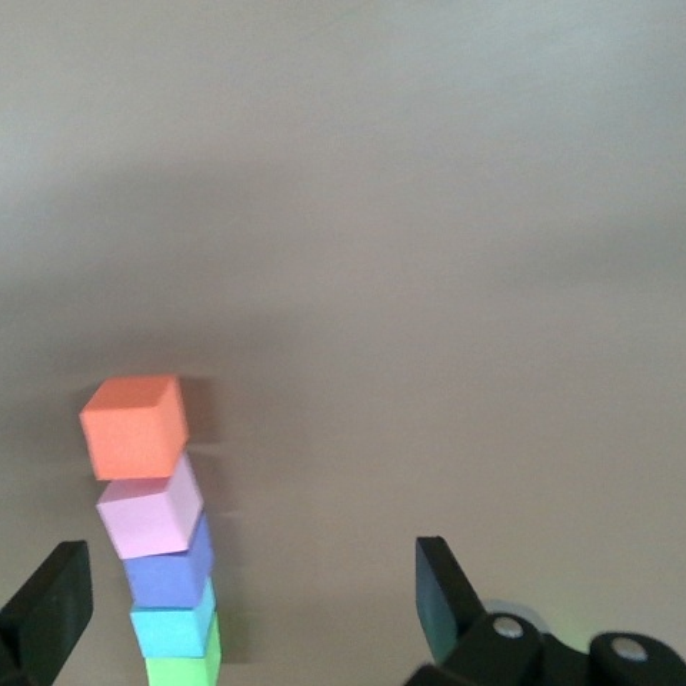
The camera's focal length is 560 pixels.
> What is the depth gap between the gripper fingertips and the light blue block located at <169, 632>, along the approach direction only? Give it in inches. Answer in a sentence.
Projected onto the approach axis, the distance from the fingertips to the light blue block located at <169, 632> comes to 12.3 inches.
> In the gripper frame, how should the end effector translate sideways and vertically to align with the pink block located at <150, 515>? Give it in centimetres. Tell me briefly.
The gripper should go 10.2 centimetres left and 11.1 centimetres down.
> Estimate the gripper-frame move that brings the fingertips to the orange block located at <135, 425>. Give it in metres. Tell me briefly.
It's 0.108 metres left, 0.033 metres down and 0.263 metres forward.
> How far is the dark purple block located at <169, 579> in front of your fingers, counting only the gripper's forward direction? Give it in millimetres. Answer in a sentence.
Depth-wise, along the approach, the dark purple block located at <169, 579> lies in front of the fingers by 298 millimetres.
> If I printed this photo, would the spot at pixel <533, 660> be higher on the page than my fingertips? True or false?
False.
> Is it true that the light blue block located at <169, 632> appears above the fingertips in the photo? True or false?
False.
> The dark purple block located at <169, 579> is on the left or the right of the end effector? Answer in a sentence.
Measured against the claw, the dark purple block located at <169, 579> lies left.
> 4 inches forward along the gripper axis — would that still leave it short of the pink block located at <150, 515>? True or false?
True.
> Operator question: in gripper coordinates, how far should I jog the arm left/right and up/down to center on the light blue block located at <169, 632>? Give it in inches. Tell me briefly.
Move the gripper 3.9 inches left and 9.5 inches down.
